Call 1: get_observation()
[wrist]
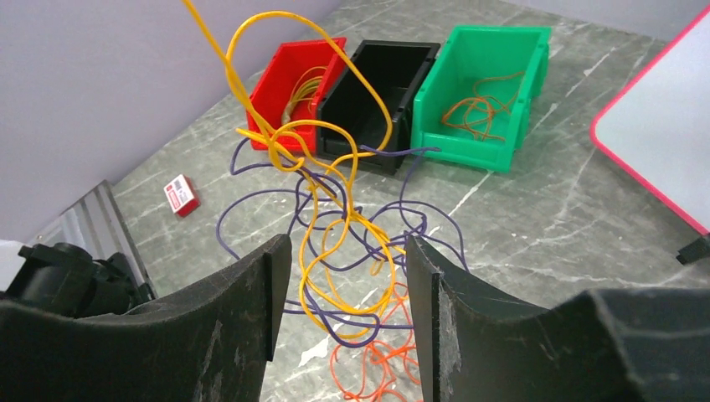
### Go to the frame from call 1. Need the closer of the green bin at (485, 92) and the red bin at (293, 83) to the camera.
green bin

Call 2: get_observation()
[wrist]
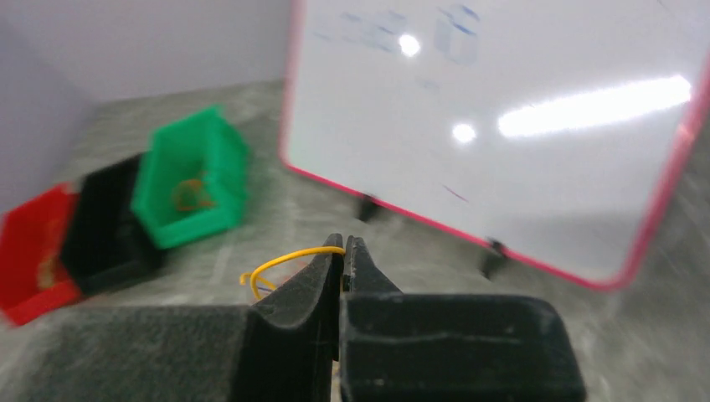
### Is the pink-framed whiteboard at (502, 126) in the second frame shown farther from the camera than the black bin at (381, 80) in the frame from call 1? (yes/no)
no

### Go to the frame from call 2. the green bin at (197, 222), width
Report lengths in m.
0.176

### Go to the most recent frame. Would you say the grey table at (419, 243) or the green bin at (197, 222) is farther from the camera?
green bin

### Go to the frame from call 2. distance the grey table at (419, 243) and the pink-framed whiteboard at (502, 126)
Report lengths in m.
0.155

